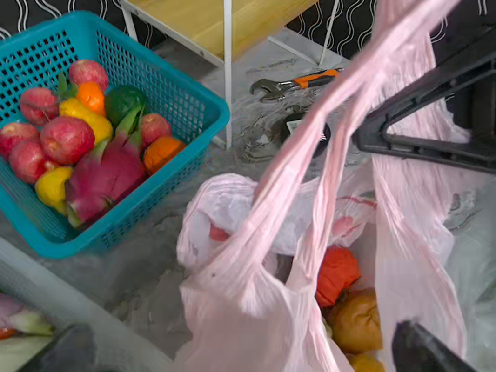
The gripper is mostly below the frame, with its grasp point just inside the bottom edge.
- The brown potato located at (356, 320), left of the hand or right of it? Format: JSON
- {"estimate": "right"}
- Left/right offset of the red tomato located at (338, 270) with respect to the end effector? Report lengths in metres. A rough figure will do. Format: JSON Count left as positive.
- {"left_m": -0.10}
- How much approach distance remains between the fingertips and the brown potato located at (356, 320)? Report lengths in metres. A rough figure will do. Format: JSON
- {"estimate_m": 0.14}
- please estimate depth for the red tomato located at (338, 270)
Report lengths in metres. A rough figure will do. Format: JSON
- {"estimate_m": 0.32}
